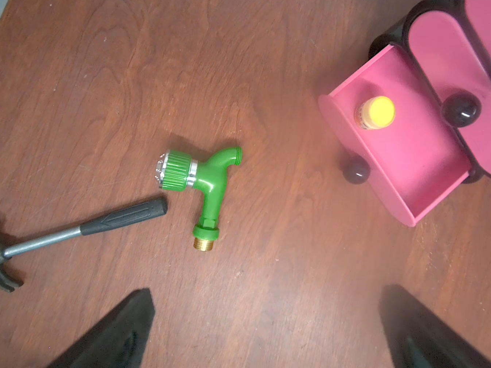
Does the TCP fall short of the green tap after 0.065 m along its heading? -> yes
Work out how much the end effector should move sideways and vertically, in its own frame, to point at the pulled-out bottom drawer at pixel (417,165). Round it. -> The alignment correction needed for the pulled-out bottom drawer at pixel (417,165) in the gripper's own frame is 0.19 m to the right and 0.07 m down.
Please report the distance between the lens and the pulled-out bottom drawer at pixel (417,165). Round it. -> The distance from the camera to the pulled-out bottom drawer is 0.32 m.
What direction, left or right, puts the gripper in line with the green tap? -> Relative to the gripper, the green tap is on the left.
